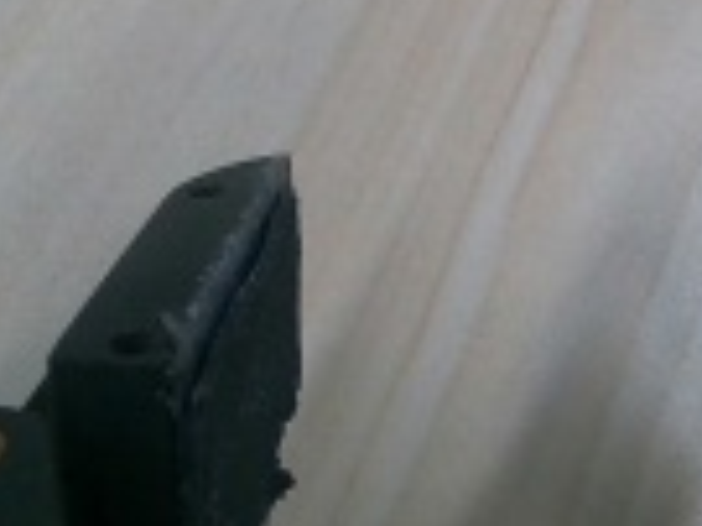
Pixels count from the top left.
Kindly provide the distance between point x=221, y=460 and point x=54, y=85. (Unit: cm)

7.1cm.

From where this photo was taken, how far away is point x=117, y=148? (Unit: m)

0.132m.

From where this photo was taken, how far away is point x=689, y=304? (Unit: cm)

13.1cm.

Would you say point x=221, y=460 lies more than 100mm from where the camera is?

No.

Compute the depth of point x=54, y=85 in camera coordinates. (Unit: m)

0.133m.

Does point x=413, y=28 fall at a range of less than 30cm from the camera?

Yes.

